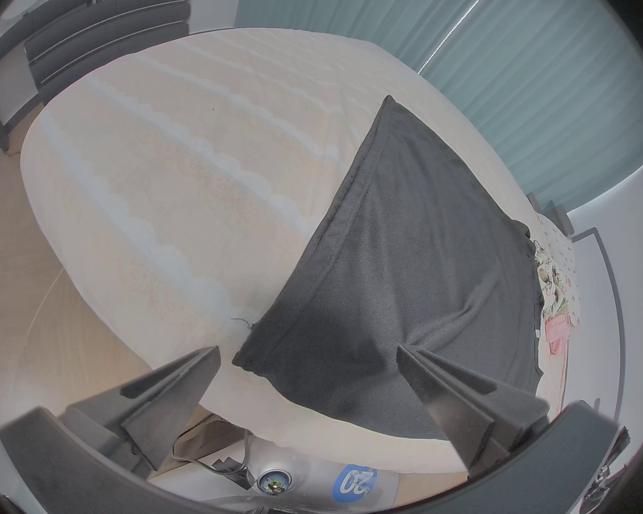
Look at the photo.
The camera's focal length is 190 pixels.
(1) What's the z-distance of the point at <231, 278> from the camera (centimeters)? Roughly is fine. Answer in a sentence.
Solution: The point at <231, 278> sits 10 centimeters from the camera.
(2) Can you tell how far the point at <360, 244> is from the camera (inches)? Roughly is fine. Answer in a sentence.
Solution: Along the camera's viewing axis, the point at <360, 244> is 6 inches out.
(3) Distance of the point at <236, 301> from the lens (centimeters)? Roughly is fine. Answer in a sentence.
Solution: The point at <236, 301> lies at roughly 10 centimeters from the camera.
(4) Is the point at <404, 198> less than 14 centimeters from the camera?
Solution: no
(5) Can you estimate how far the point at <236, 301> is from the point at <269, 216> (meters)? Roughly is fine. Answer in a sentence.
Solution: The distance from the point at <269, 216> to the point at <236, 301> is 0.06 meters.
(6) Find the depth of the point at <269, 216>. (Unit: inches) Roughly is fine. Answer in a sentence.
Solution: Relative to the camera, the point at <269, 216> sits at a depth of 5 inches.
